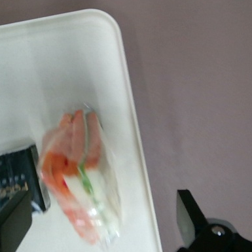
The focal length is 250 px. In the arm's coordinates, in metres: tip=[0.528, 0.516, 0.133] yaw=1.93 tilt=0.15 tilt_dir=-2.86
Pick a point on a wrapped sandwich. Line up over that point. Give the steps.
Wrapped sandwich: at (81, 175)
Spot straight below the gripper: (113, 154)
Error right in the image: about -0.020 m
Error up in the image: about 0.002 m
Image right, in the arm's axes = (cos(yaw), sin(yaw)) = (cos(1.93), sin(1.93)) = (-0.352, 0.936)
Image up, in the arm's axes = (-sin(yaw), cos(yaw)) = (-0.936, -0.352)
Move = error right * image right + error up * image up = -0.020 * (-0.352, 0.936) + 0.002 * (-0.936, -0.352) = (0.005, -0.019) m
Goal = tip + move = (0.528, 0.516) + (0.005, -0.019) = (0.533, 0.497) m
Distance to move = sqrt(0.005^2 + (-0.019)^2) = 0.01965 m
Lined up to begin with (within 0.02 m)? 0.01965 < 0.02, so yes
